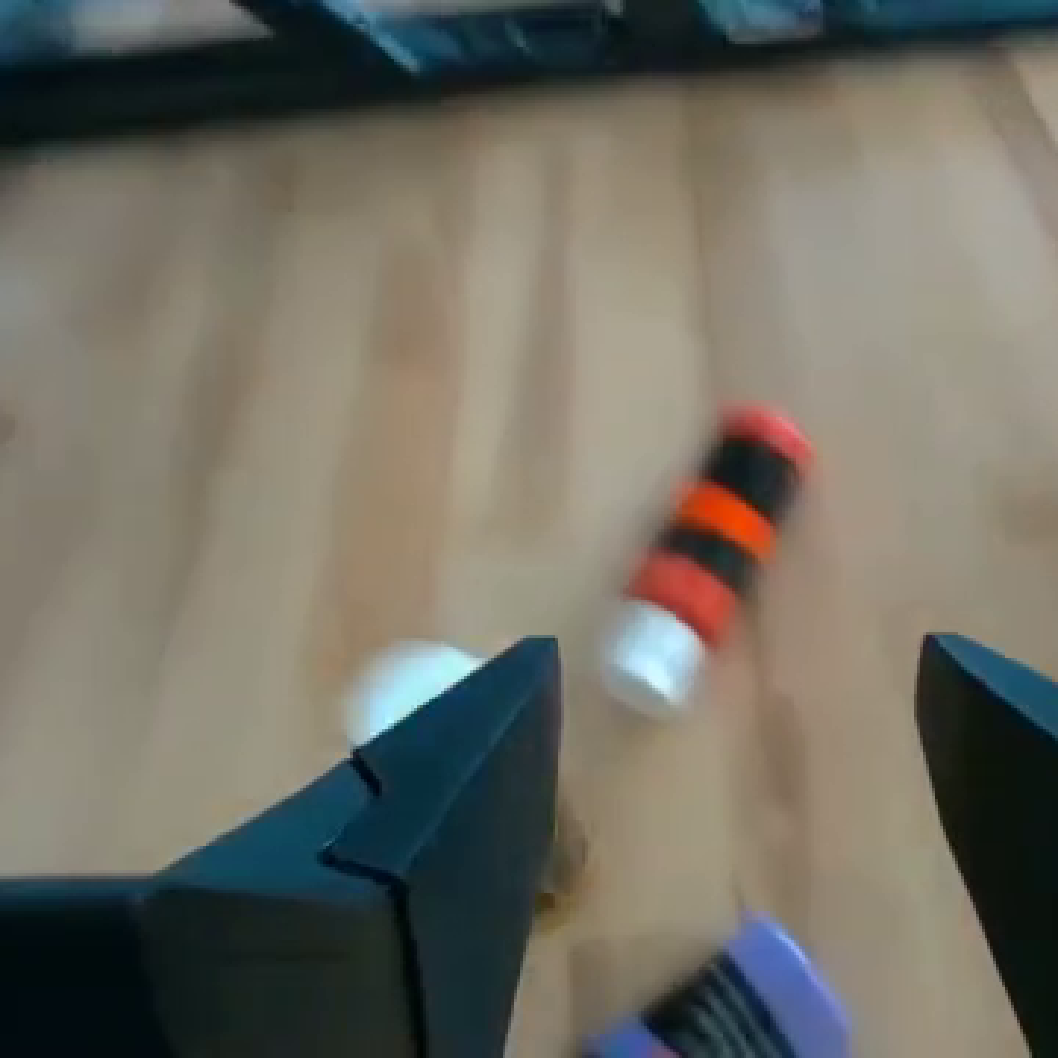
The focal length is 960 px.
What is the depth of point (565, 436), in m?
0.35
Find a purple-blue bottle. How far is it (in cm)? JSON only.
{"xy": [756, 1009], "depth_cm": 20.4}
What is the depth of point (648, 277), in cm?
40.3
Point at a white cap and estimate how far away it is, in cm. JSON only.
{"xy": [659, 650], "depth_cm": 26.6}
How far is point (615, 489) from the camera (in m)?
0.34
